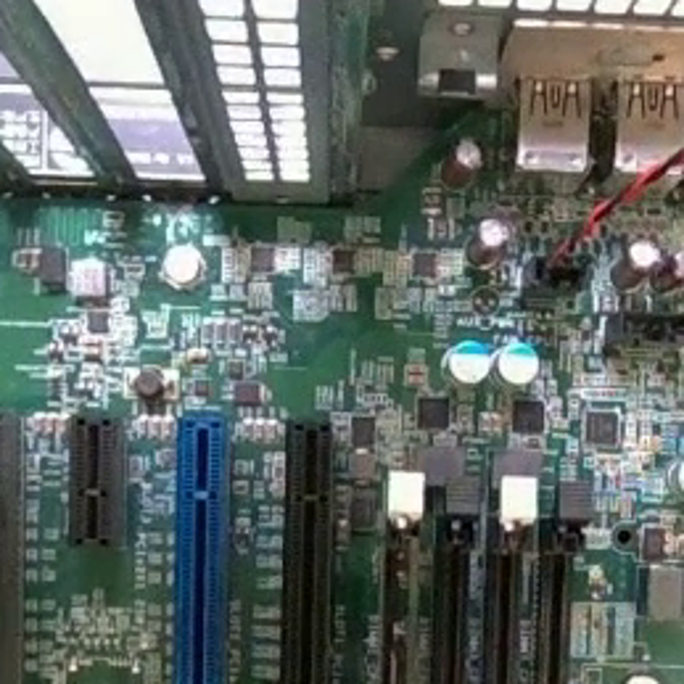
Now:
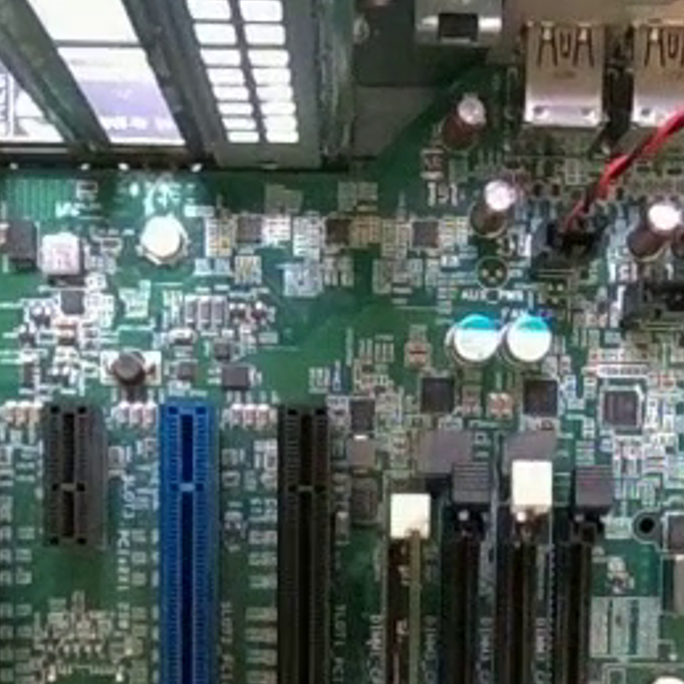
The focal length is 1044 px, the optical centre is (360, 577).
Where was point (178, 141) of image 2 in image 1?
[198, 176]
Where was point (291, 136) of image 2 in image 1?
[303, 174]
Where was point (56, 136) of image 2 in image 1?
[86, 169]
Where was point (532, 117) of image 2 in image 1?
[523, 162]
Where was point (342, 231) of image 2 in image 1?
[347, 260]
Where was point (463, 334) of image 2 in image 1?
[458, 357]
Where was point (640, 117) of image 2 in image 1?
[622, 163]
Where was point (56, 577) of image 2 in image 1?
[79, 575]
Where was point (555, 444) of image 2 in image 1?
[541, 461]
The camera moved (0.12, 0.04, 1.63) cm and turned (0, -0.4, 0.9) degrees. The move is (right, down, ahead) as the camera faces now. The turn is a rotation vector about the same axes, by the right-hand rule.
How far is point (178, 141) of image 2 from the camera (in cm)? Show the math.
In image 1: (198, 176)
Lens distortion: small
With the camera's turn undone = (198, 176) rotated by (0, 0.4, -0.9) degrees = (199, 179)
Shift in y = 179 - 141 = 38 px
Pixels from centre = 179 - 577 = -398 px
Depth = (focal length * move down - pixels from centre * move ahead) / shift = (1044 * 0.04 - (-398) * 1.63) / 38 = (41.76 - (-648.74)) / 38 = 690.5 / 38 = 18.2 cm
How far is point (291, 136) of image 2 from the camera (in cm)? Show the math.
In image 1: (303, 174)
Lens distortion: small
With the camera's turn undone = (303, 174) rotated by (0, 0.4, -0.9) degrees = (304, 175)
Shift in y = 175 - 136 = 39 px
Pixels from centre = 175 - 577 = -402 px
Depth = (focal length * move down - pixels from centre * move ahead) / shift = (1044 * 0.04 - (-402) * 1.63) / 39 = (41.76 - (-655.26)) / 39 = 697.02 / 39 = 17.9 cm
